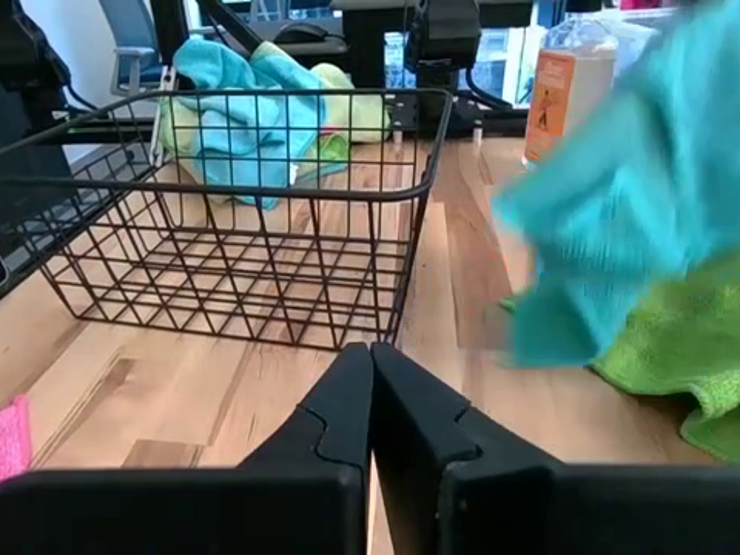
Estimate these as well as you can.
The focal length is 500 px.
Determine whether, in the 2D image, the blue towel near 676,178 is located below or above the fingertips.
above
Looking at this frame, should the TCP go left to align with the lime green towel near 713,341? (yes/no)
no
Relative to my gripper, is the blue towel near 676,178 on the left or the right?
right
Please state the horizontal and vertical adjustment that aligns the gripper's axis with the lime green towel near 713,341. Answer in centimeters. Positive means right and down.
(20.6, 7.6)
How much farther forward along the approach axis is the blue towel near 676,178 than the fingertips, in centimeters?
15.3
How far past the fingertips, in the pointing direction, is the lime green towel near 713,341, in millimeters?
152
